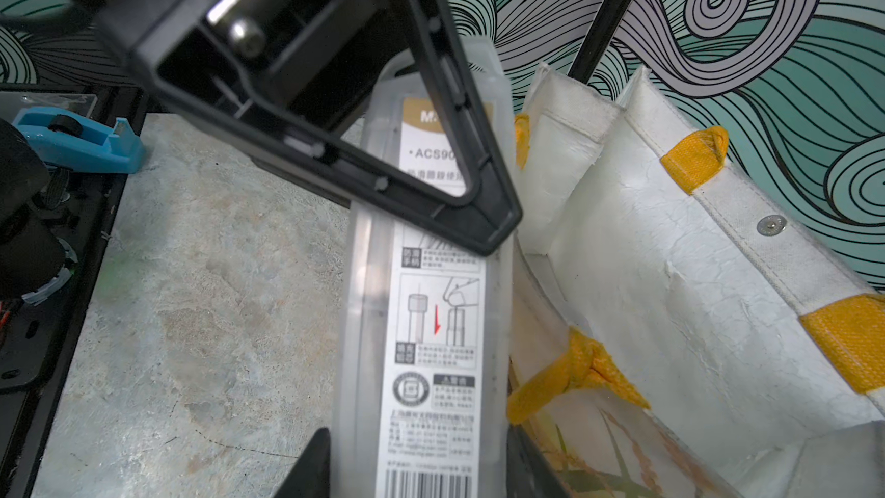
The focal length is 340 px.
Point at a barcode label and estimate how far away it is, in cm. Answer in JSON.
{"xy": [423, 347], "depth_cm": 7.8}
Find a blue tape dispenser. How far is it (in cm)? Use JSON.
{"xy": [79, 140], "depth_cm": 36.4}
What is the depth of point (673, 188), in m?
0.273
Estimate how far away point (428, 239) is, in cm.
8.4
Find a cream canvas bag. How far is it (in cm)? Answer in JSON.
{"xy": [656, 278], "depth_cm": 26.5}
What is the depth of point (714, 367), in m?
0.227
